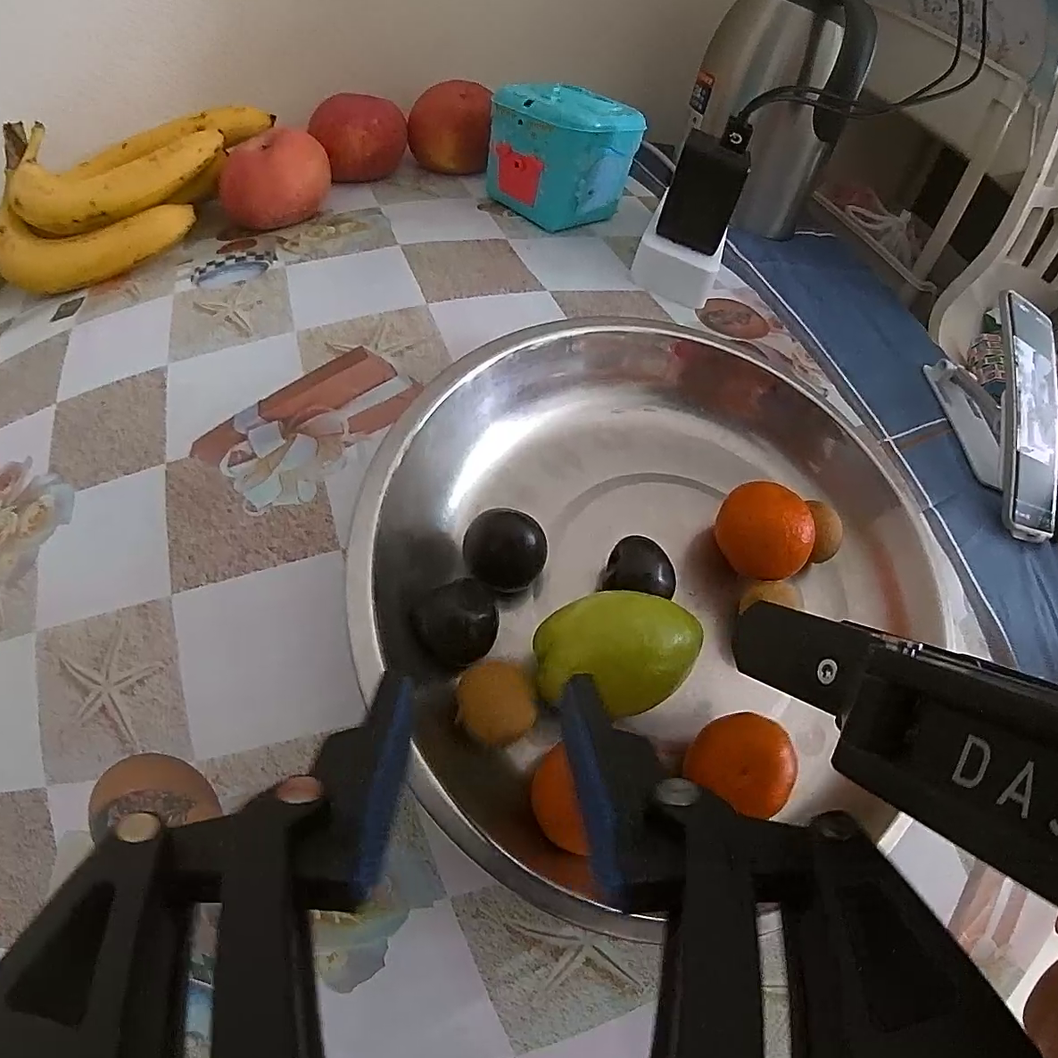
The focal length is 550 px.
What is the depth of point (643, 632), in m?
0.151
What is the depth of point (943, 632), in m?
0.161
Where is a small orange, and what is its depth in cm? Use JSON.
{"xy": [741, 757], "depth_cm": 14.1}
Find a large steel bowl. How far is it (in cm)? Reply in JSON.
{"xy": [607, 432], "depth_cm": 22.8}
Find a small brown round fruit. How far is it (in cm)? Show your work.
Position in the image: (494, 689)
Endpoints: (458, 704), (535, 701)
Span in pixels = sqrt((535 - 458)^2 + (704 - 701)^2) = 77 px
Actual span ≈ 2.2 cm
Depth = focal length * actual span / span in pixels = 550 * 2.2 / 77 = 15.7 cm
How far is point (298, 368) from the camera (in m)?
0.233
